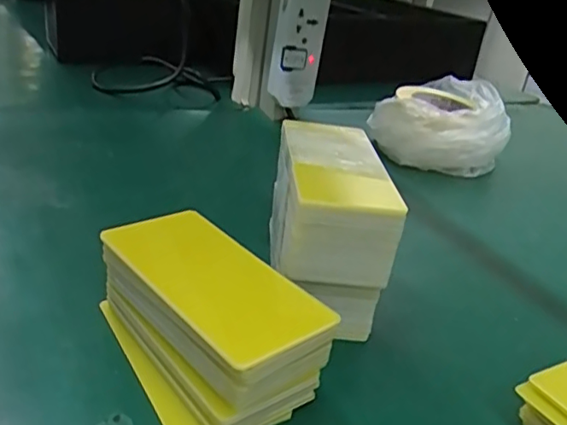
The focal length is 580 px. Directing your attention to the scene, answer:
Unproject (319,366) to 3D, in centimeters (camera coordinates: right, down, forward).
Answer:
(2.1, 8.7, 32.8)

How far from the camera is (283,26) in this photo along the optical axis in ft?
2.278

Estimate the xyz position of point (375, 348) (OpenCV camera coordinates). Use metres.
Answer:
(0.064, 0.095, 0.404)

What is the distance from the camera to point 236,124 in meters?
0.780

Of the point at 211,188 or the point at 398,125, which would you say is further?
the point at 211,188

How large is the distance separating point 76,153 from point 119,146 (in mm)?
70

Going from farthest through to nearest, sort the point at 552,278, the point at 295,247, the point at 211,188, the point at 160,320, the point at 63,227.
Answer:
1. the point at 211,188
2. the point at 552,278
3. the point at 63,227
4. the point at 295,247
5. the point at 160,320

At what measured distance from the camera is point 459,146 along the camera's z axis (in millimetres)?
668

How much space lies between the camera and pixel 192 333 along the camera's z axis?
30.7 cm

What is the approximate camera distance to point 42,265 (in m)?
0.431

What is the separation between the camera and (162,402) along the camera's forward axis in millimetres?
326

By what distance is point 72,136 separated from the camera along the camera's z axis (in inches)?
24.57

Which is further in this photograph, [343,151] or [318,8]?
[318,8]

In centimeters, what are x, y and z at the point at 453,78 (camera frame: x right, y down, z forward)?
(22.8, -17.9, 77.8)

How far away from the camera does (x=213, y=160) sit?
0.747 metres

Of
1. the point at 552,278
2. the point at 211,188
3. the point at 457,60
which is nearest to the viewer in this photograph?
the point at 552,278

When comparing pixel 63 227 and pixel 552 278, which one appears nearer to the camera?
pixel 63 227

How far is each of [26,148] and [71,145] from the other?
4.6 centimetres

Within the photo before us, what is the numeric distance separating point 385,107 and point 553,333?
1.158ft

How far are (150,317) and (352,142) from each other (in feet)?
0.641

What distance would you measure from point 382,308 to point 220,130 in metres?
0.389

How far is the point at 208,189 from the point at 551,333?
18.15 inches

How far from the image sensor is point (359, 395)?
1.177 feet
